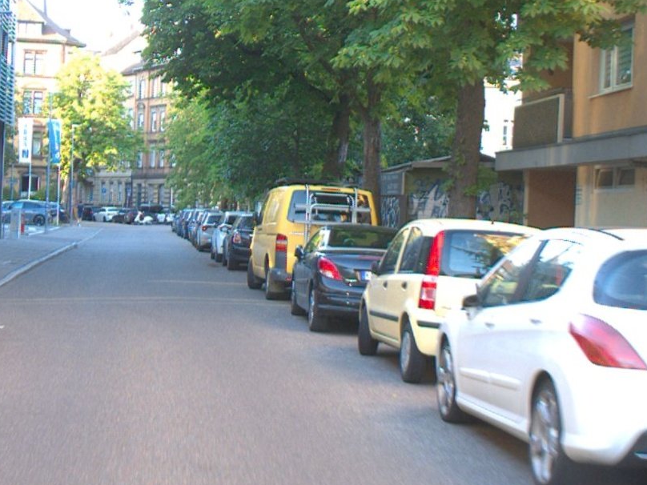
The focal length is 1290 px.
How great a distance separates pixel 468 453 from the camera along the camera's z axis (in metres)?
8.51

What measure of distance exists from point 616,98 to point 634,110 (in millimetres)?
1124

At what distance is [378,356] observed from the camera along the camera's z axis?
47.2ft

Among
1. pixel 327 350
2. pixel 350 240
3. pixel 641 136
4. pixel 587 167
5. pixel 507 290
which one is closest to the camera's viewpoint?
pixel 507 290

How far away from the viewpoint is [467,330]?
963 cm

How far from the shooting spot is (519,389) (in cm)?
817

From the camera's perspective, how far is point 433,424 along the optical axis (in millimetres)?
9688

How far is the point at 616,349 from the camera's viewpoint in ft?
22.9

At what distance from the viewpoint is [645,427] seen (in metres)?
6.92

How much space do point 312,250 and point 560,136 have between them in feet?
39.9

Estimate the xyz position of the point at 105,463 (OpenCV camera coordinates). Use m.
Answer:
(-1.28, 1.24, 7.53)

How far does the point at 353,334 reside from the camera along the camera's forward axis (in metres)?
16.8

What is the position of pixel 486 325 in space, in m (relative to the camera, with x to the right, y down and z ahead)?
(1.12, 0.54, 9.11)

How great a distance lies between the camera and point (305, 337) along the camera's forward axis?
51.9ft

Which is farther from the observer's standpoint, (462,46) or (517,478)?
(462,46)

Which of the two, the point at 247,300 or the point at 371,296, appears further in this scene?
the point at 247,300

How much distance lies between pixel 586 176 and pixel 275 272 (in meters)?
9.78

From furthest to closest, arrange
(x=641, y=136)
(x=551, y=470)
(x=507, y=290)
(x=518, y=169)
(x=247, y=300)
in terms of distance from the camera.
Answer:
(x=518, y=169)
(x=641, y=136)
(x=247, y=300)
(x=507, y=290)
(x=551, y=470)

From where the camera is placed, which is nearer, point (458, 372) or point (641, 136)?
point (458, 372)

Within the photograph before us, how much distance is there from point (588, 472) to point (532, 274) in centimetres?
169

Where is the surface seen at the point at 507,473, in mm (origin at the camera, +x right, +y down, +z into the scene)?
(1102, 1331, 7997)

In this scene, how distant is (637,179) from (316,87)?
2229cm

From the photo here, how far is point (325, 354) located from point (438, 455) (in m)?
5.89
